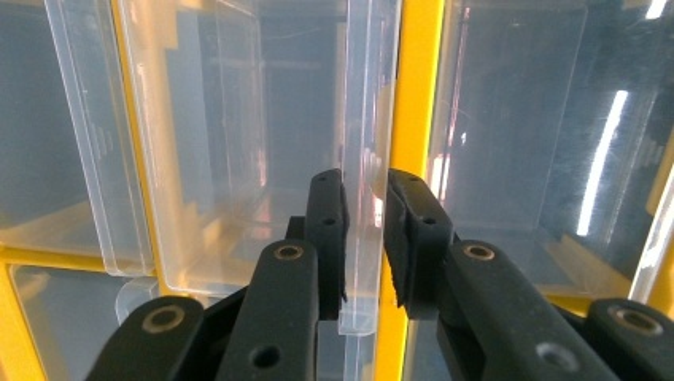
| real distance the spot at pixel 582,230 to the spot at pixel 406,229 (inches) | 6.1 |
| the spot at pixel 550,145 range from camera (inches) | 6.9 |
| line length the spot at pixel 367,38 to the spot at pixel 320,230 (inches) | 1.9 |
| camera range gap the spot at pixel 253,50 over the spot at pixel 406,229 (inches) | 3.5 |
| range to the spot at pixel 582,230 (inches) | 7.2 |
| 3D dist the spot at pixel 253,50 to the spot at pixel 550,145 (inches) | 6.2 |
